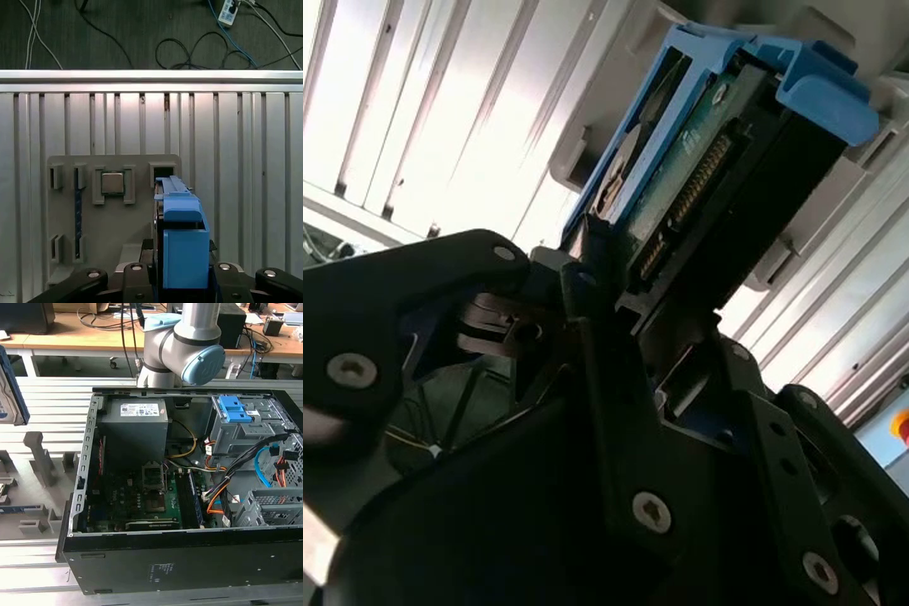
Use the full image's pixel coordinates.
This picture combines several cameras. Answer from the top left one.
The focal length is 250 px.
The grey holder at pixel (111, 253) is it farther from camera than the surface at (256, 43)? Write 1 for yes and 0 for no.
0
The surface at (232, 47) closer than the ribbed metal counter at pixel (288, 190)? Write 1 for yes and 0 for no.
0
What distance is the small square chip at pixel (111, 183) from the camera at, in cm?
38 cm.
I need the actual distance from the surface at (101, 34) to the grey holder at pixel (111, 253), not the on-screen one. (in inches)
45 in.
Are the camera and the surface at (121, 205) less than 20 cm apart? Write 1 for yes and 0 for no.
0
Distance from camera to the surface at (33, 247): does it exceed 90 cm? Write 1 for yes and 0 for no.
0
